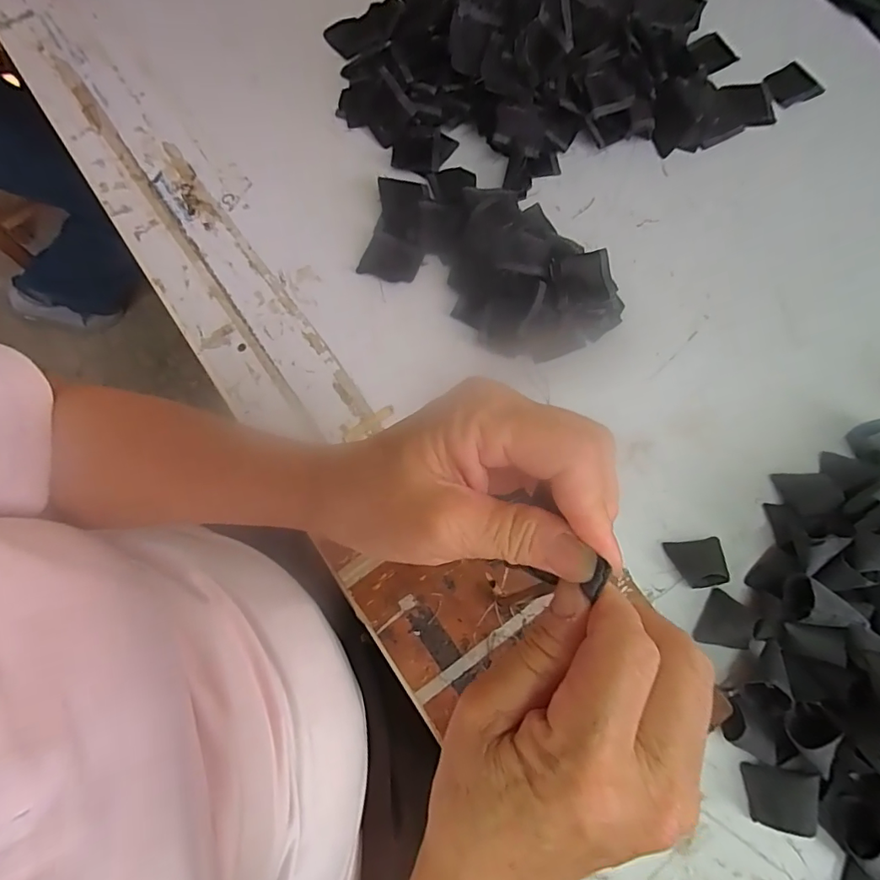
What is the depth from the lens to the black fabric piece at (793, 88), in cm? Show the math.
Edge pixels: (772, 99), (812, 76)
True size parallel to the image plane ~ 5.0 cm
Size in the image = sqrt((812 - 772)**2 + (99 - 76)**2) = 46 px
Focal length ~ 500 px
Depth = focal length * true size / size in the image = 500 * 5.0 / 46 = 54.3 cm
